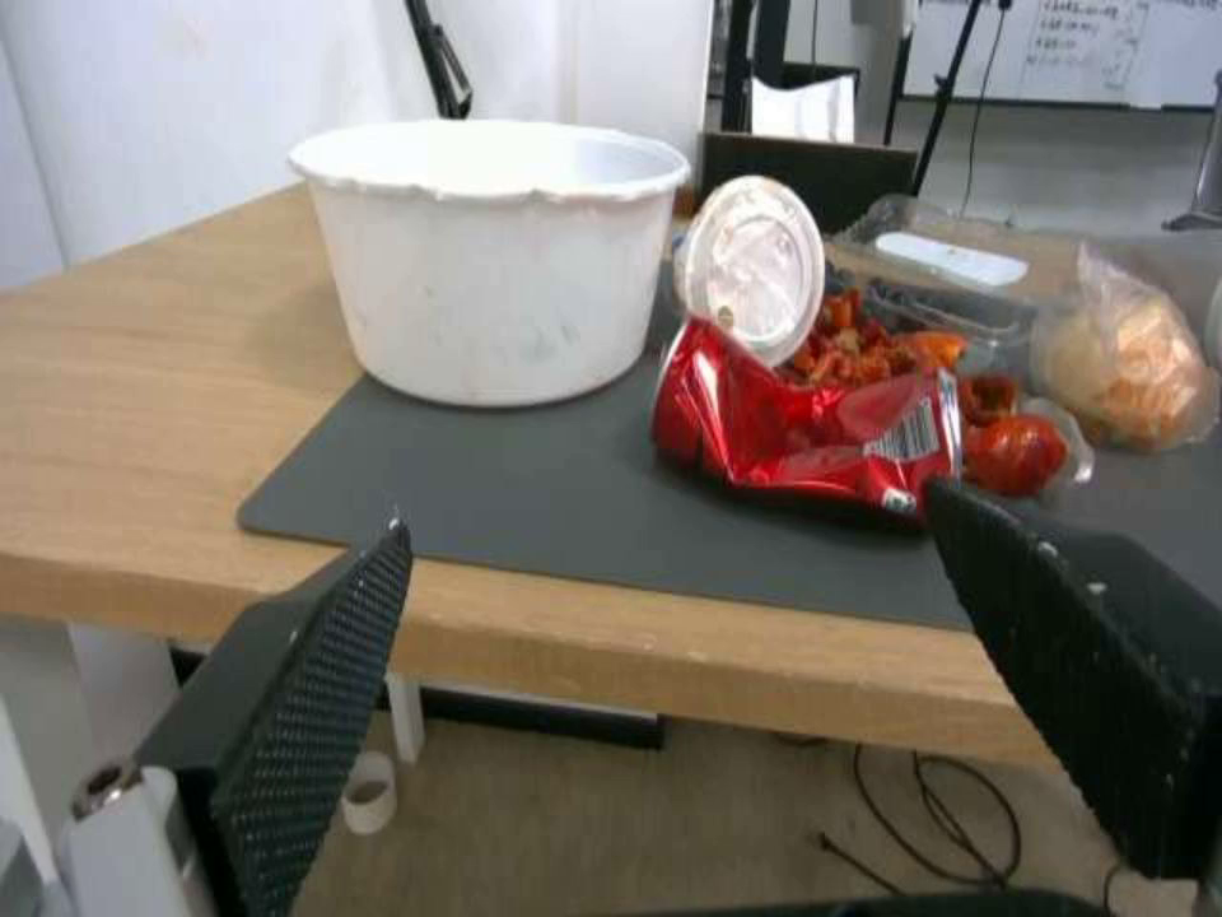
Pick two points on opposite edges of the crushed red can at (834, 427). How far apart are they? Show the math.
Actual span ~ 13.3 cm
Edge pixels: (657, 389), (960, 455)
Apparent span = sqrt((960 - 657)**2 + (455 - 389)**2) = 310 px
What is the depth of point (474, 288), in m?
0.315
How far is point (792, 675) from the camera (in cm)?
22.4
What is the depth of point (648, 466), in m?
0.316
